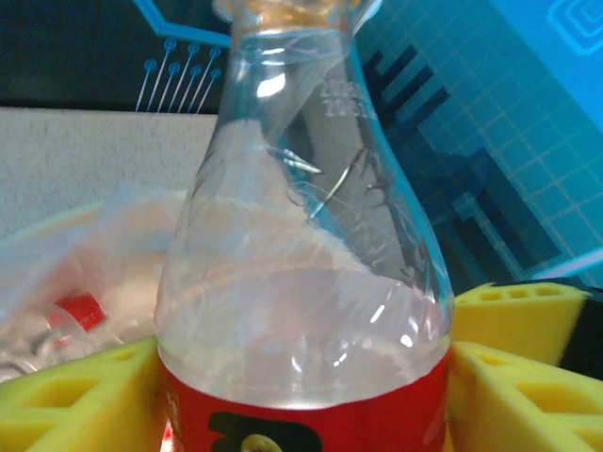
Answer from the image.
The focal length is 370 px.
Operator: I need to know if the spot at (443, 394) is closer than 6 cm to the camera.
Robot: No.
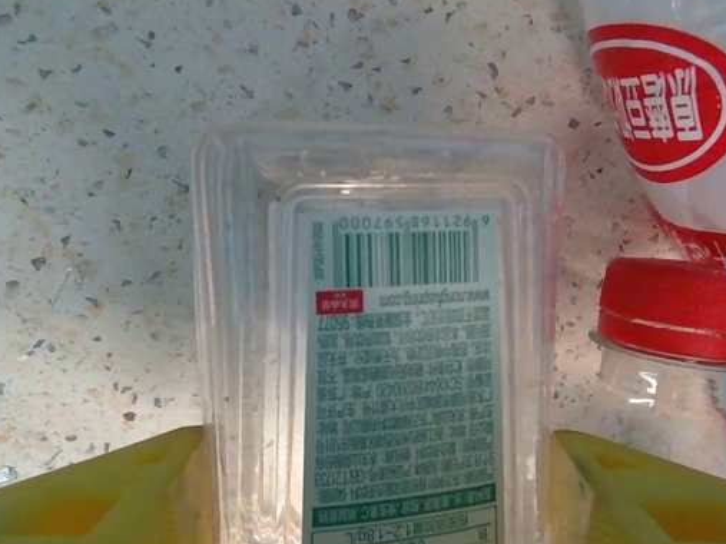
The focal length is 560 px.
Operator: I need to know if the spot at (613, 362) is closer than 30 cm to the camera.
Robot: Yes.
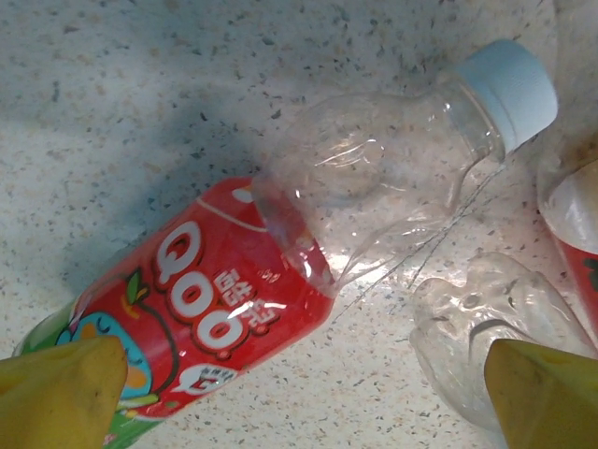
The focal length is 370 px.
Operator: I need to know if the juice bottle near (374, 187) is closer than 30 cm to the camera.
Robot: Yes.
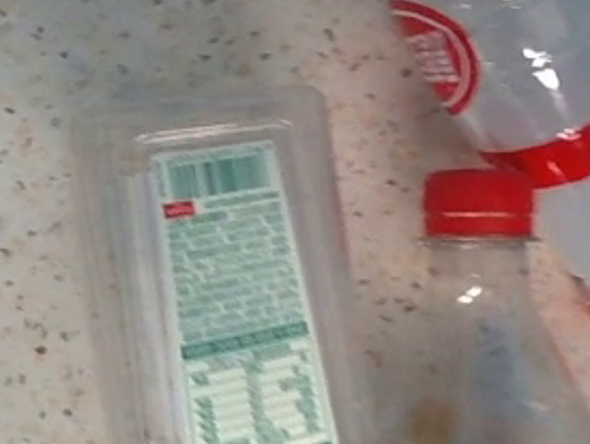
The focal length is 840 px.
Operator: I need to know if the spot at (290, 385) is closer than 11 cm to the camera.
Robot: No.
